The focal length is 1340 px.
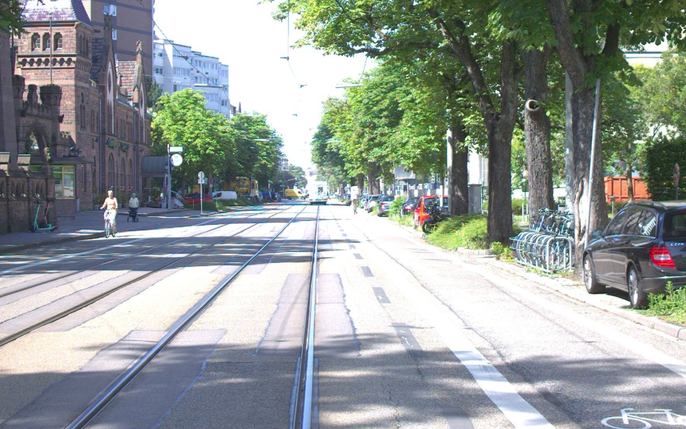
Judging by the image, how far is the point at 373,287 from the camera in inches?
813

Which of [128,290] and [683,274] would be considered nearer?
[683,274]

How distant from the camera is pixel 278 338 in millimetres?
13516

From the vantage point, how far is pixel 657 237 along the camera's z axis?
1787cm

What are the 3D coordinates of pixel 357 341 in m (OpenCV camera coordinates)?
(0.14, 1.25, 13.28)

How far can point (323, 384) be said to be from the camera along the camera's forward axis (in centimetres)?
1048

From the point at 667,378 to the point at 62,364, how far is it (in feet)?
16.6

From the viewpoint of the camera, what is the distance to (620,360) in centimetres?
1207

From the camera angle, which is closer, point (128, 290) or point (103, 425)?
point (103, 425)

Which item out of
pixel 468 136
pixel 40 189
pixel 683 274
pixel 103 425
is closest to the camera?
pixel 103 425

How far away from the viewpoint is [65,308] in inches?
678

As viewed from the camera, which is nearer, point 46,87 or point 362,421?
point 362,421

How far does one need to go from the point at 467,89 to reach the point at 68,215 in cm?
1908

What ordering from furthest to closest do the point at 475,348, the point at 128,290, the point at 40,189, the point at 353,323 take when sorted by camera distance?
the point at 40,189
the point at 128,290
the point at 353,323
the point at 475,348

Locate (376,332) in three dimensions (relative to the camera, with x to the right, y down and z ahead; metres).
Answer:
(0.36, 1.24, 14.09)

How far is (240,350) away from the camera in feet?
41.3

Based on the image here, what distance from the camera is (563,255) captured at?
974 inches

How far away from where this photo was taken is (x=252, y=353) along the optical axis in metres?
12.2

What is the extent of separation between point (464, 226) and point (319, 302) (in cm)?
2359

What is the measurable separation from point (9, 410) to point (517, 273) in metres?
16.9

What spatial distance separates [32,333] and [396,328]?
389 centimetres

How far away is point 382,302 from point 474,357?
19.0 ft

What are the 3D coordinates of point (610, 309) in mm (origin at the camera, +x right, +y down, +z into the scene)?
(3576, 1264, 17967)
